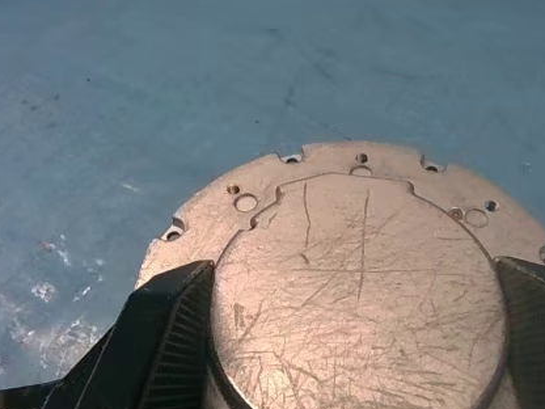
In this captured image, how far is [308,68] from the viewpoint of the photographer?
9.86 inches

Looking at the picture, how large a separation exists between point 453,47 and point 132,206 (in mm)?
165

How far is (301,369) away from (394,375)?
16 millimetres

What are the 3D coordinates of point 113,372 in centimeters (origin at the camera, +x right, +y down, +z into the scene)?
(-2.0, 2.2, 6.8)

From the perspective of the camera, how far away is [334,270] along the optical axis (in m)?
0.10

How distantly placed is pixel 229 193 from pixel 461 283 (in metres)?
0.06

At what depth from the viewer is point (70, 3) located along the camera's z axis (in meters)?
0.31

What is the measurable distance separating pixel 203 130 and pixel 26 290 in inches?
3.70

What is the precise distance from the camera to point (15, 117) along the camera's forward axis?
0.24 m

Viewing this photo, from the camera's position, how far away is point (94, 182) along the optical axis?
0.687ft

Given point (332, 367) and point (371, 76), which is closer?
point (332, 367)

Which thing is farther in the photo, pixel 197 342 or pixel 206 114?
pixel 206 114

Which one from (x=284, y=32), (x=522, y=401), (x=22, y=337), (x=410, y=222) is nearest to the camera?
(x=522, y=401)

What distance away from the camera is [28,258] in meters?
0.19

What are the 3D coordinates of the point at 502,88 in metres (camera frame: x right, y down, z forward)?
(0.099, -0.050, 0.222)

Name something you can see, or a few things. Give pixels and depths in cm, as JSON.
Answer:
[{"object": "lid", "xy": [354, 298], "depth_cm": 9.7}]

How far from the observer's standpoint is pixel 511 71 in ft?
0.75

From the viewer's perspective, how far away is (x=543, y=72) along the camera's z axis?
0.23 m
